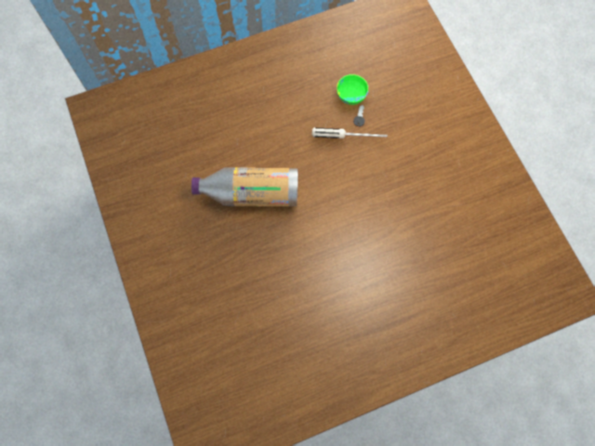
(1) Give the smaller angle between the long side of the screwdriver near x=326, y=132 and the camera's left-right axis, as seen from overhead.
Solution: 3 deg
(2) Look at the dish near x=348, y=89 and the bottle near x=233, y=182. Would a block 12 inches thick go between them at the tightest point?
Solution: no
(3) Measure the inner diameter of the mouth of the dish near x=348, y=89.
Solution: 2 inches
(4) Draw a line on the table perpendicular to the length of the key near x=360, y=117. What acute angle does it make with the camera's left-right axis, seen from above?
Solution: 21 deg
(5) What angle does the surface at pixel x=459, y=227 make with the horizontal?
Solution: 0 deg
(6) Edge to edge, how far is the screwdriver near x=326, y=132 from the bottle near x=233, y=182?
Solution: 3 inches
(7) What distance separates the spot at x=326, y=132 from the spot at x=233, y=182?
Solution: 8 inches
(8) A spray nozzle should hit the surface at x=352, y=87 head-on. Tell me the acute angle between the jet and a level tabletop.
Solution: 90 deg
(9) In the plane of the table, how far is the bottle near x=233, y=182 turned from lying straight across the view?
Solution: 1 deg
